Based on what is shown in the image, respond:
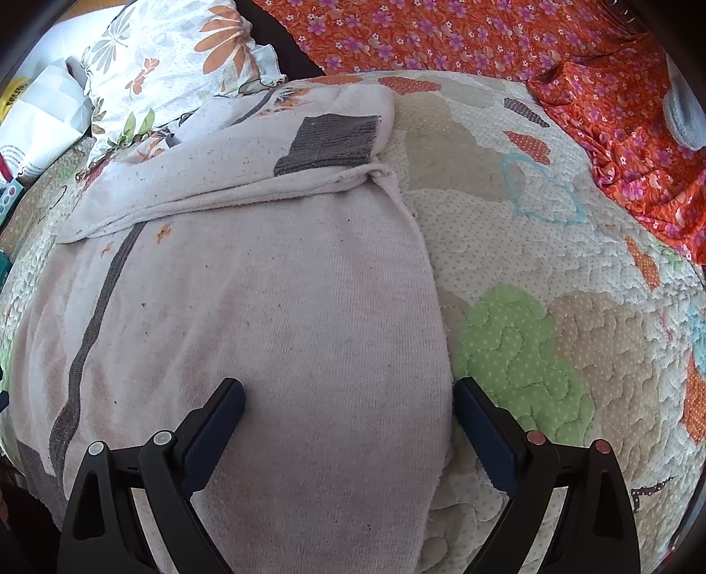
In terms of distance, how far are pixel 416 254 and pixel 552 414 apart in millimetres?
111

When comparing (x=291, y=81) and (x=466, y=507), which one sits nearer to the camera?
(x=466, y=507)

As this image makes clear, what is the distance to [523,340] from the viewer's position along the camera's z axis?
11.8 cm

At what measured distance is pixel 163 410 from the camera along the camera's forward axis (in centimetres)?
10.2

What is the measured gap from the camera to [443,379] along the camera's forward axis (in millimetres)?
106

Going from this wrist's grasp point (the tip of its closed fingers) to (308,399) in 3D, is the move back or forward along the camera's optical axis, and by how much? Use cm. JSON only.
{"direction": "back", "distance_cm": 2.2}

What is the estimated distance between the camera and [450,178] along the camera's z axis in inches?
7.15

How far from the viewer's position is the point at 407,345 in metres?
0.115

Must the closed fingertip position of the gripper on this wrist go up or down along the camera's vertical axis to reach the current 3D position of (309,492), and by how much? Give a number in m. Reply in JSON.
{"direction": "down", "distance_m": 0.038}

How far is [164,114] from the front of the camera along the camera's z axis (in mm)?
292

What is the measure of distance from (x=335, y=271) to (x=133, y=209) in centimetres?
20.0

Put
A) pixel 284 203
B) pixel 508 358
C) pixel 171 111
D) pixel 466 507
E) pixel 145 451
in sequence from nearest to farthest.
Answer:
pixel 145 451
pixel 466 507
pixel 508 358
pixel 284 203
pixel 171 111

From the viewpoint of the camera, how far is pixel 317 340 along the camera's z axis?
4.68 inches

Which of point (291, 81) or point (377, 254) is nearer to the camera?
point (377, 254)

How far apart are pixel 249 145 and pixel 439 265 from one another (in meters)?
0.177

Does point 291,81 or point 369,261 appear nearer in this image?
point 369,261

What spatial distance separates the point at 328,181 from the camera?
155 mm

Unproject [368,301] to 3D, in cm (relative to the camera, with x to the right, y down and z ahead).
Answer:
(0.9, -0.1, 12.6)

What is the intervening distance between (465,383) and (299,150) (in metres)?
0.189

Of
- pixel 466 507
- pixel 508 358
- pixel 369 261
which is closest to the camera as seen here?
pixel 466 507

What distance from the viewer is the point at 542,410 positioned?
0.320ft

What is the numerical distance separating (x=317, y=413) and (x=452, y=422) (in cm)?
5.6

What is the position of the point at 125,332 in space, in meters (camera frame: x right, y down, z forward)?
(-0.136, 0.017, 0.124)

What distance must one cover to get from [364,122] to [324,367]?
0.190 m

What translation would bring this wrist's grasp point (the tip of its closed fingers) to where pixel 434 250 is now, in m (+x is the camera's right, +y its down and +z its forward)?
(0.048, -0.067, 0.018)

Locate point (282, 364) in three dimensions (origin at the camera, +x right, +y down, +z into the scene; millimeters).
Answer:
(-29, 27, 115)

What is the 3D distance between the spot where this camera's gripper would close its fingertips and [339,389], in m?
0.021
